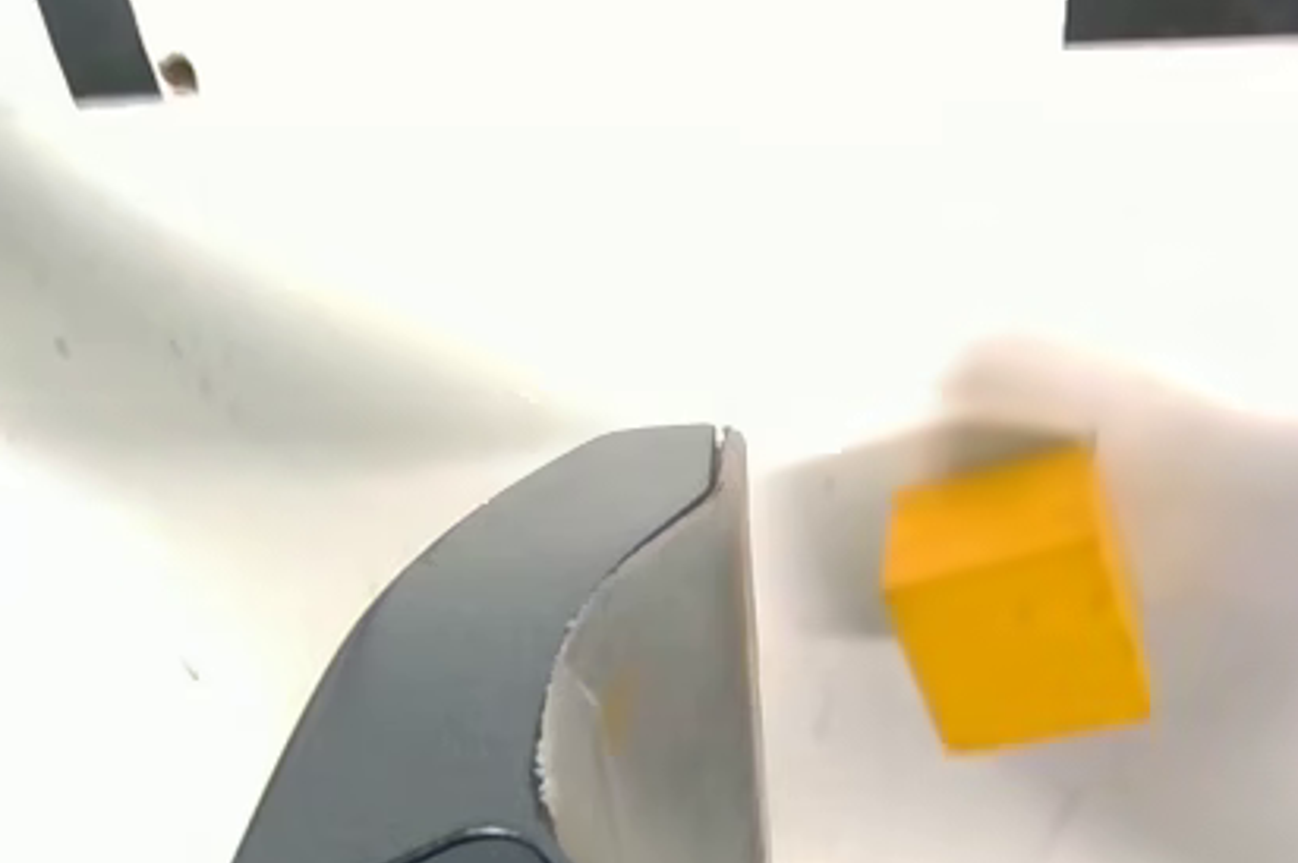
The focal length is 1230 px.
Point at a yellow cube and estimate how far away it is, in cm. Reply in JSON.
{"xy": [1003, 577], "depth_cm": 21.9}
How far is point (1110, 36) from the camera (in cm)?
20.3
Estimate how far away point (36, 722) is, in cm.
34.2
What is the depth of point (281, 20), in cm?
22.5
